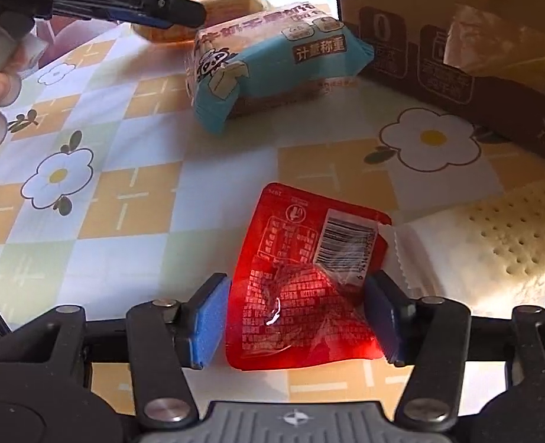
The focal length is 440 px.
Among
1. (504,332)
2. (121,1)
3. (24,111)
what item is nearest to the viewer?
(504,332)

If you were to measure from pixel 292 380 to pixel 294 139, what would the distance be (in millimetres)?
145

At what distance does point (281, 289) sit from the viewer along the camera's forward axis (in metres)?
0.139

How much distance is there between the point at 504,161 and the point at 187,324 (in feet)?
0.607

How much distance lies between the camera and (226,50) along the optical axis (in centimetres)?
24.9

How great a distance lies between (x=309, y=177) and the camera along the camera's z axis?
0.735ft

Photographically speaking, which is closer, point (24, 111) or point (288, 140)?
point (288, 140)

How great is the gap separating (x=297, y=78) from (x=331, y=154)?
2.11 inches

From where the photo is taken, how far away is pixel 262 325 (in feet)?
0.450

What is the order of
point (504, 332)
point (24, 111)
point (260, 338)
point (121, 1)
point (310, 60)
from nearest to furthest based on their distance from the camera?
point (504, 332)
point (260, 338)
point (121, 1)
point (310, 60)
point (24, 111)

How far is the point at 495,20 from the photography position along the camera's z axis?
143 millimetres

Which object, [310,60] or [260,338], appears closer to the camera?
[260,338]

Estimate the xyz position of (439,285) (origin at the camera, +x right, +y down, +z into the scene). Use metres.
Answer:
(0.058, 0.023, 0.145)

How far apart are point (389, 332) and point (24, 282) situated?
0.630 ft

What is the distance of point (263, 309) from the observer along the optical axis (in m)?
0.138

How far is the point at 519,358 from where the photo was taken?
6.9 centimetres

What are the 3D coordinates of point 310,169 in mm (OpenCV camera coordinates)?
(20, -27, 228)

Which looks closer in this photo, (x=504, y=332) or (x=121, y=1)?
(x=504, y=332)

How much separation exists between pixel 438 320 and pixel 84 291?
0.549 ft

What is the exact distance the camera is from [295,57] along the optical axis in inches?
9.55

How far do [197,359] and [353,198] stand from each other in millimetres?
131

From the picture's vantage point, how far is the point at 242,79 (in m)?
0.237

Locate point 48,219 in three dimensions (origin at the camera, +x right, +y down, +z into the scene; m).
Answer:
(-0.133, 0.001, 0.239)
